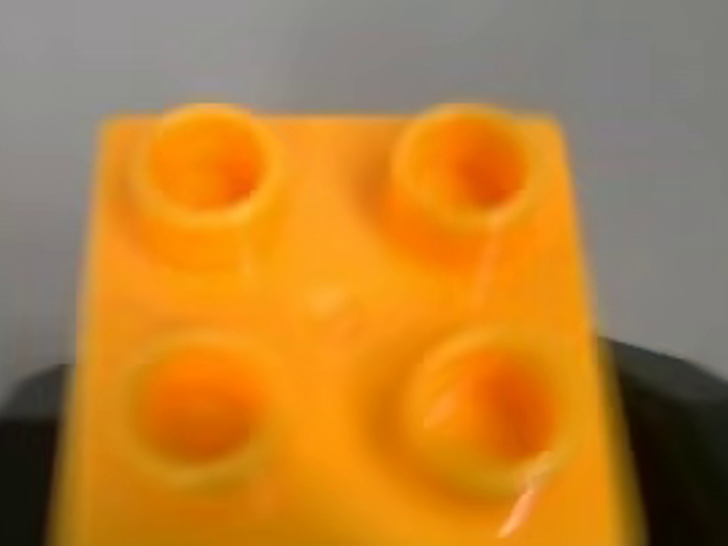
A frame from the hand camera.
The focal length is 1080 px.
Depth reading at the spot at (289, 300)?
About 7.0 cm
Looking at this photo, what's the depth of the orange-yellow cube seen at (335, 403)?
About 6.7 cm
For this image, determine the depth of the spot at (514, 278).
About 7.2 cm
How far would I have to move to get from the orange-yellow cube seen at (335, 403) to the spot at (713, 471) in a straight line?
About 2.7 cm
Estimate the distance that separates the spot at (642, 403) and the spot at (289, 300).
About 3.0 cm
What depth does the camera see the spot at (387, 463) at?
About 6.5 cm
How much distance separates the camera from the spot at (112, 183)?
About 7.3 cm
How far does the spot at (713, 471) lie from the point of view of this shot?
About 7.5 cm
